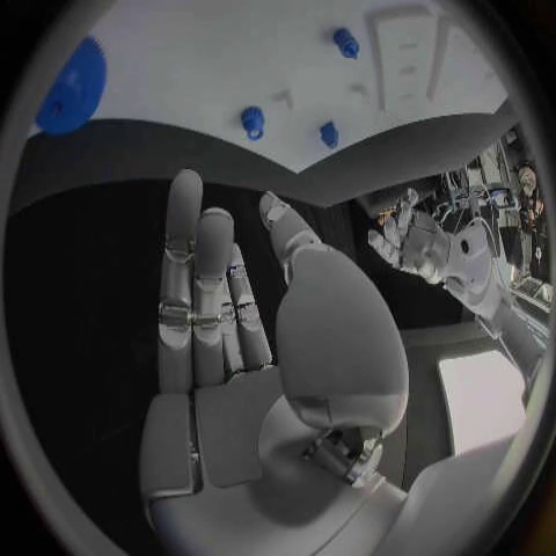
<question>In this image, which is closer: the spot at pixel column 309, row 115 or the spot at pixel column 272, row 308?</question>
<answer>the spot at pixel column 309, row 115</answer>
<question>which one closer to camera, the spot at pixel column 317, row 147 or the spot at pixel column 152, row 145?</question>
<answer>the spot at pixel column 152, row 145</answer>
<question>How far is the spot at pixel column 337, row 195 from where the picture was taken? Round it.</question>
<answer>19 inches</answer>
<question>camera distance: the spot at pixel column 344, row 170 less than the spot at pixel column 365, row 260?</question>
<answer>yes</answer>
